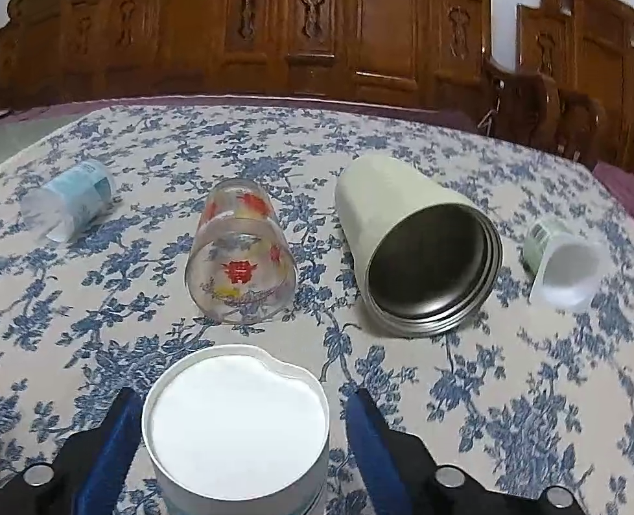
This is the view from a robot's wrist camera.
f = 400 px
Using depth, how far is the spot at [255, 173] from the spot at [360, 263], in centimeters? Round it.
25
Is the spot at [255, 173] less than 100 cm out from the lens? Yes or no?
yes
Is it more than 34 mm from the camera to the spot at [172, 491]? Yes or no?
yes
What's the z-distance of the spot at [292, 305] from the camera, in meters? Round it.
0.26
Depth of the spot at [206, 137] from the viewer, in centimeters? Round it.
54
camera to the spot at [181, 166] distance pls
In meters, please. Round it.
0.44
